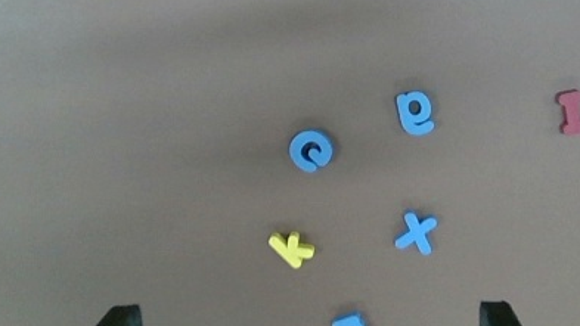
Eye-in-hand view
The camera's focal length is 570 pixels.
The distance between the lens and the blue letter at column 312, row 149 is 435 mm.
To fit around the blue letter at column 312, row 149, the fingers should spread 33 mm.
